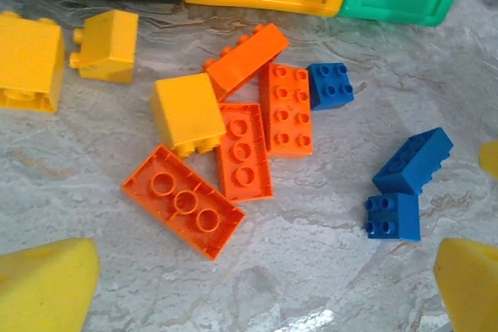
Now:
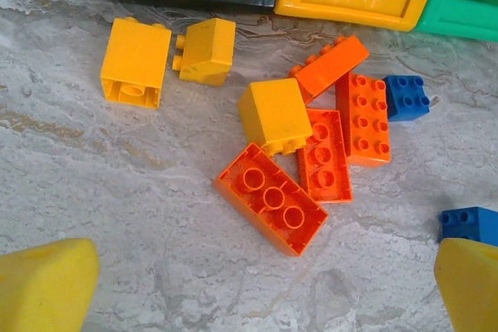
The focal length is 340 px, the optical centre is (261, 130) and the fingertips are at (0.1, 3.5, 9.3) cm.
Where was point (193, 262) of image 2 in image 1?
[102, 275]
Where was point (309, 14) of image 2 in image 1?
[223, 2]
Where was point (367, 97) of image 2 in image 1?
[287, 88]
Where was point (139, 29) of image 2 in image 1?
[18, 27]
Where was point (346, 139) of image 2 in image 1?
[267, 133]
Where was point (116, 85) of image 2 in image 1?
out of view
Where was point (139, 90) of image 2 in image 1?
[27, 95]
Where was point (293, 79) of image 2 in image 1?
[205, 74]
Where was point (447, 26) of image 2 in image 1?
[371, 10]
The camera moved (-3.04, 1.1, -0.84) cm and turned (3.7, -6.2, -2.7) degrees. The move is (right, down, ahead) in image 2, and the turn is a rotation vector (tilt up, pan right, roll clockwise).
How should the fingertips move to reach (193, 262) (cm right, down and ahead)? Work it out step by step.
Same point in image 1: (102, 275)
Lens distortion: small
Corrected for the turn = (102, 275) rotated by (-3.7, 6.2, 2.7) degrees = (134, 288)
Parallax in x = 134 - 193 = -59 px
Pixels from centre = 134 - 261 = -127 px
Depth = (focal length × move right - pixels from centre × move ahead) / parallax = (340 × (-3.04) - (-127) × (-0.84)) / (-59) = (-1033.6 - 106.68) / (-59) = -1140.28 / (-59) = 19.3 cm
Right of the camera = (x - centre x) × depth / focal length = (193 - 261) × 19.3 / 340 = -3.9 cm
Down from the camera = (y - centre y) × depth / focal length = (262 - 130) × 19.3 / 340 = 7.5 cm
From the fingertips = (right, down, depth) - fingertips = (-3.9, 7.5, 19.3) - (0.1, 3.5, 9.3) = (-4.0, 4.0, 10.0) cm
Would the fingertips close on that exact spot? no
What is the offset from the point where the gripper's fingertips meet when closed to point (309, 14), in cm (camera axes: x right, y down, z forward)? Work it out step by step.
Same point in image 1: (223, 2)
Lens distortion: small
Corrected for the turn = (223, 2) rotated by (-3.7, 6.2, 2.7) degrees = (266, 26)
Parallax in x = 266 - 309 = -43 px
Pixels from centre = 266 - 261 = 5 px
Depth = (focal length × move right - pixels from centre × move ahead) / parallax = (340 × (-3.04) - 5 × (-0.84)) / (-43) = (-1033.6 - (-4.2)) / (-43) = -1029.4 / (-43) = 23.9 cm
Right of the camera = (x - centre x) × depth / focal length = (309 - 261) × 23.9 / 340 = 3.4 cm
Down from the camera = (y - centre y) × depth / focal length = (14 - 130) × 23.9 / 340 = -8.2 cm
From the fingertips = (right, down, depth) - fingertips = (3.4, -8.2, 23.9) - (0.1, 3.5, 9.3) = (3.3, -11.7, 14.6) cm
Would the fingertips close on that exact spot? no
